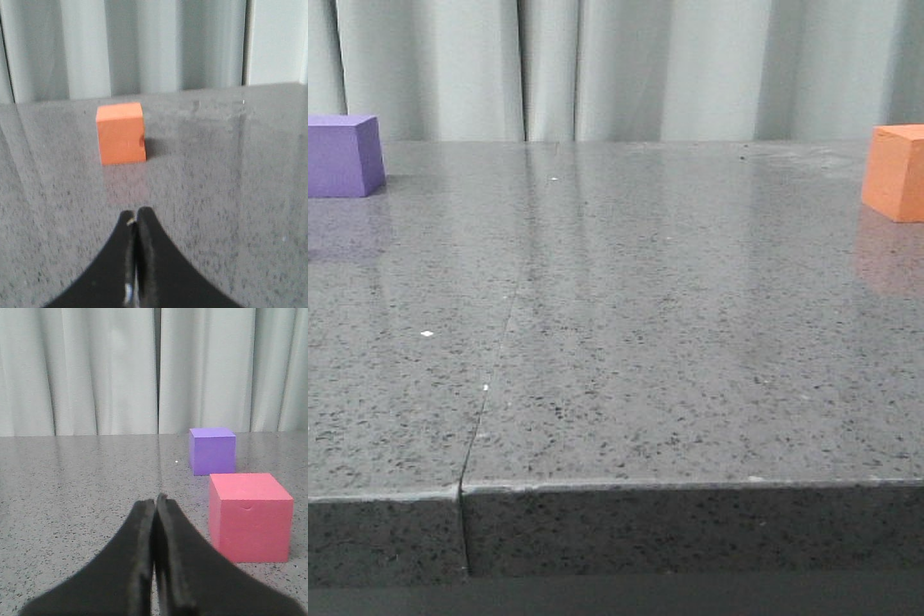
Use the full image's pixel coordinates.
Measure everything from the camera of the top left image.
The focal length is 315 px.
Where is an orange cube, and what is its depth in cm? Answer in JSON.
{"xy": [120, 133], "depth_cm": 39.8}
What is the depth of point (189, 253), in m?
0.257
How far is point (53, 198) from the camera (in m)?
0.349
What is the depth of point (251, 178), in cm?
35.7
